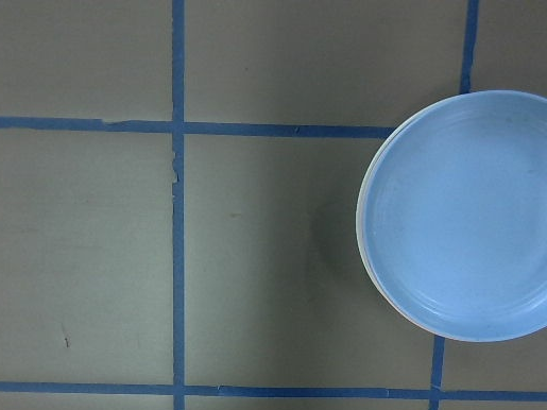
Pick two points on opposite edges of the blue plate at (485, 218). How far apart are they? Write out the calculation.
True size ≈ 20.6 cm
Opposite edges: (485, 91), (485, 340)
Size in the image = 340 - 91 = 249 px
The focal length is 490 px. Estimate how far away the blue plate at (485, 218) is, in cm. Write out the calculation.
Depth = focal length × true size / size in the image = 490 × 20.6 / 249 = 40.5 cm
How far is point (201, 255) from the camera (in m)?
0.44
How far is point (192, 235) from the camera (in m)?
0.44
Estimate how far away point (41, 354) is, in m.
0.46
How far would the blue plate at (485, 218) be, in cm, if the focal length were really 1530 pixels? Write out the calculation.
Depth = focal length × true size / size in the image = 1530 × 20.6 / 249 = 126.6 cm
